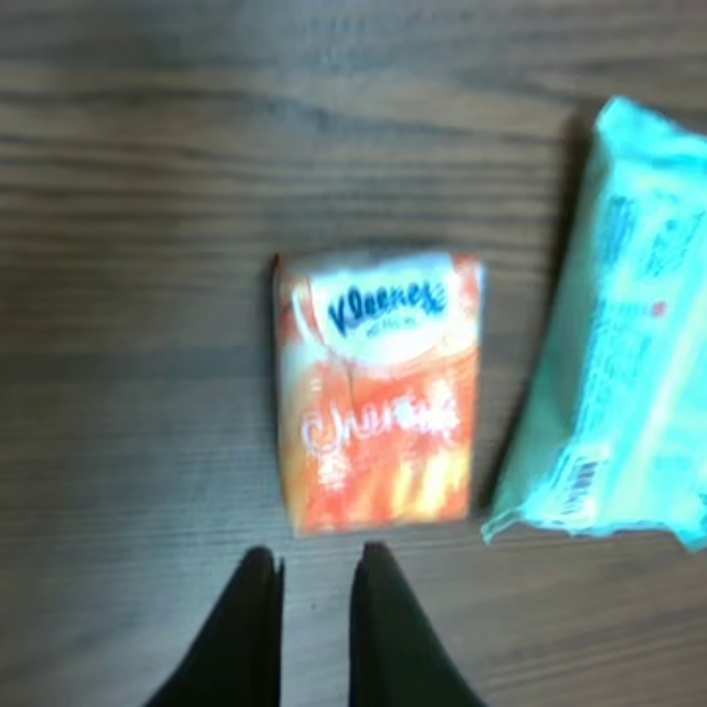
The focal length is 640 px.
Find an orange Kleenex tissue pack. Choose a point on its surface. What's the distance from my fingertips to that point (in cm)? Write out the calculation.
Where the fingertips would meet: at (302, 580), depth ~ 9.5 cm
Orange Kleenex tissue pack: at (380, 389), depth ~ 16.5 cm
Forward = object depth - fingertip depth = 16.5 - 9.5 = 7.0 cm
Right of the fingertips ~ 1.9 cm
Down from the fingertips ~ -2.5 cm
Total distance = sqrt(forward**2 + right**2 + down**2) = sqrt(7.0**2 + 1.9**2 + (-2.5)**2) = 7.7 cm
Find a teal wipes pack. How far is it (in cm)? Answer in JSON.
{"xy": [690, 354], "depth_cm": 17.7}
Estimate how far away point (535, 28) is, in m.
0.166
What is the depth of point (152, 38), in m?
0.154
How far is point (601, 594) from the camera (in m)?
0.235
